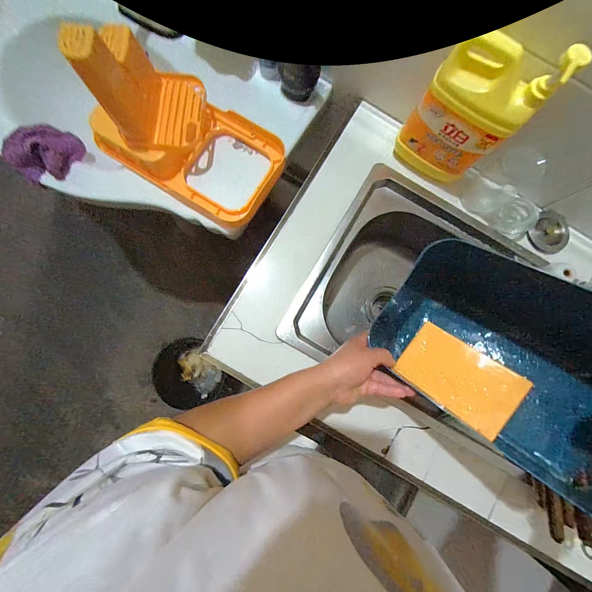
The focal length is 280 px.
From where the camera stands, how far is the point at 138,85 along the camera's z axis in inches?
17.17

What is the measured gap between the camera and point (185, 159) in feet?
1.734

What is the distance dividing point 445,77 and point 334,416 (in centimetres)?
55.8

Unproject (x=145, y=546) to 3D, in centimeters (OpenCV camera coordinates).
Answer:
(-8.8, 14.7, 16.3)

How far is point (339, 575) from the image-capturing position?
7.15 inches

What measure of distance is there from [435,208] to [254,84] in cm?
46.0

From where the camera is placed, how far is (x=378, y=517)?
0.879 ft

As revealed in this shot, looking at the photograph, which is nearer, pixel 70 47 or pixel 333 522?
pixel 333 522

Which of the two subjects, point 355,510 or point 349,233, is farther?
point 349,233

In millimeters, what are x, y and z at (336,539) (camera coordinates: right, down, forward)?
(30, 178, 203)

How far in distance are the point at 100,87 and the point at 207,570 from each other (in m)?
0.549

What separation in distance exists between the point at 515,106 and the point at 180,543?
1.956 ft

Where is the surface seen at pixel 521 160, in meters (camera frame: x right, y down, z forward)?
(0.396, -0.239, 0.491)

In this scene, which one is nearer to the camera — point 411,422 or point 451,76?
point 451,76

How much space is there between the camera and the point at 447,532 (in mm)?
773

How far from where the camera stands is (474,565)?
72.0 centimetres

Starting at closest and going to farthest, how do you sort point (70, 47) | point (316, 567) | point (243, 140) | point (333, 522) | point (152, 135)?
point (316, 567) → point (333, 522) → point (70, 47) → point (152, 135) → point (243, 140)

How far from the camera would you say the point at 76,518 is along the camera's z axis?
178mm

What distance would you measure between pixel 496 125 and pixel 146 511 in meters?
0.598

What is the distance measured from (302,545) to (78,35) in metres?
0.568

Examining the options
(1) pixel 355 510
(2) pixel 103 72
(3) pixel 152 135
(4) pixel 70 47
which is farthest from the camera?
(3) pixel 152 135

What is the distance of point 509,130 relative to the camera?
1.341 ft

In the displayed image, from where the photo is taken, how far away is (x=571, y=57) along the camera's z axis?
0.323 meters
